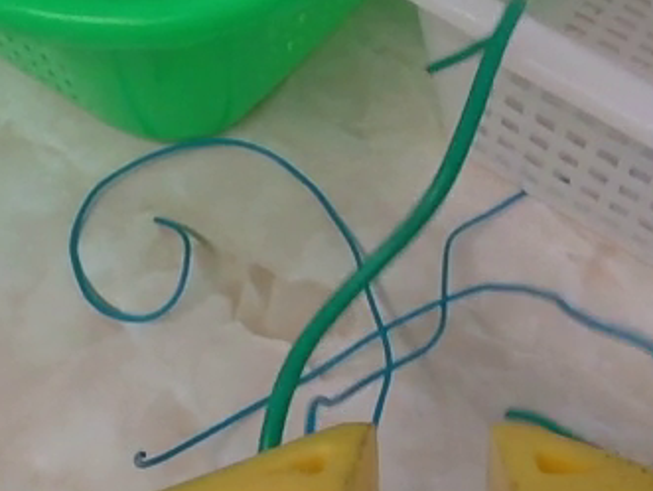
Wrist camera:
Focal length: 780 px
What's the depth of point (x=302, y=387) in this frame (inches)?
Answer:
It's 9.6 in away.
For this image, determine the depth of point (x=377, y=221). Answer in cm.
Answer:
Somewhere near 27.3 cm.
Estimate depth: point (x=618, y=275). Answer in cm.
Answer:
Depth: 26.5 cm.
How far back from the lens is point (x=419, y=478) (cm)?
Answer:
23.0 cm, roughly.
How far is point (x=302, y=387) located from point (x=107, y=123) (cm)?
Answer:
approx 12.2 cm
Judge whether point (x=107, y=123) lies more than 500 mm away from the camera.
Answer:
no
